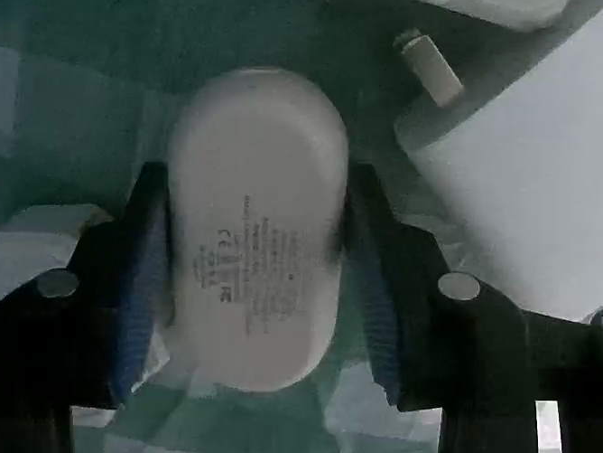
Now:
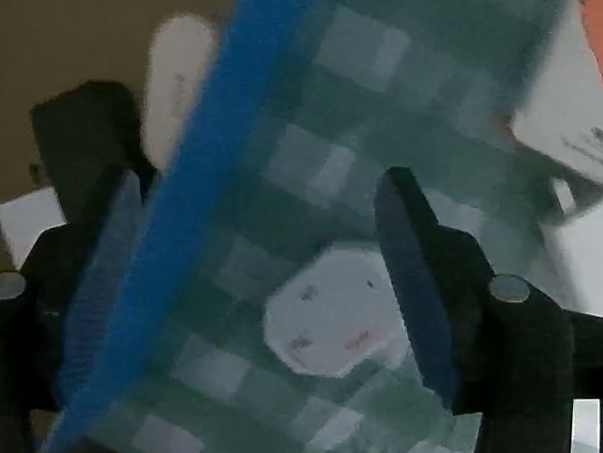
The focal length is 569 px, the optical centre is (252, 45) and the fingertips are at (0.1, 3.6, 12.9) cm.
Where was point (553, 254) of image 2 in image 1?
[440, 189]
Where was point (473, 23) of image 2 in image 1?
out of view
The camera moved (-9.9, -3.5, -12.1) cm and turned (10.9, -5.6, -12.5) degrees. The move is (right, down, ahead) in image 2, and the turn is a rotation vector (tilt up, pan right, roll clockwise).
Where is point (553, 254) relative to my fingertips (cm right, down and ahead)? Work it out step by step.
In image 1: (440, 189)
Lens distortion: too large to triangulate
Depth by eye: about 22.8 cm
Right of the camera: about 14.3 cm
Down from the camera: about 9.8 cm
From the fingertips = (right, down, depth) - fingertips = (14.3, 9.8, 22.8) - (0.1, 3.6, 12.9) = (14.2, 6.2, 9.9) cm
Between the fingers? no
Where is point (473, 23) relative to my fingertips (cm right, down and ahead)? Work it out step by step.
In image 1: out of view, so can't triangulate
Depth by eye: about 25.7 cm
Right of the camera: about 10.6 cm
Down from the camera: about -1.1 cm
From the fingertips = (right, down, depth) - fingertips = (10.6, -1.1, 25.7) - (0.1, 3.6, 12.9) = (10.5, -4.7, 12.8) cm
Between the fingers? no
